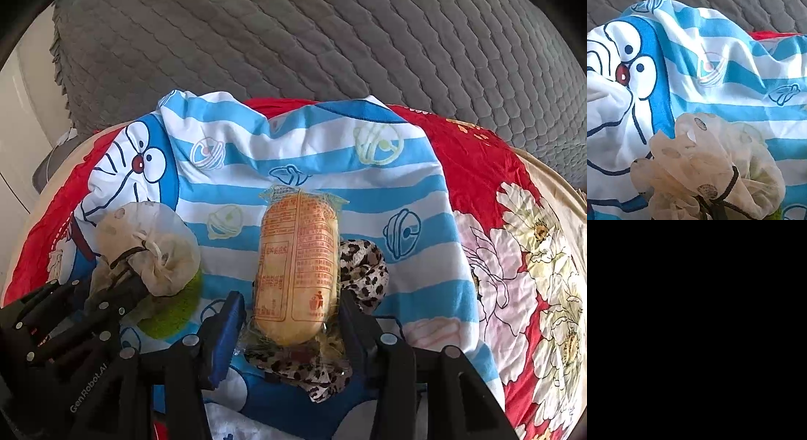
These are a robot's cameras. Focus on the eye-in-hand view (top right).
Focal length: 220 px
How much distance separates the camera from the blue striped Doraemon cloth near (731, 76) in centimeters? 20.4 cm
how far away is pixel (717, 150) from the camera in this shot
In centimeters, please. 10.5 cm
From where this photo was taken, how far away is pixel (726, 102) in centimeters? 21.1 cm
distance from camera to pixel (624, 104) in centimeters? 12.4 cm
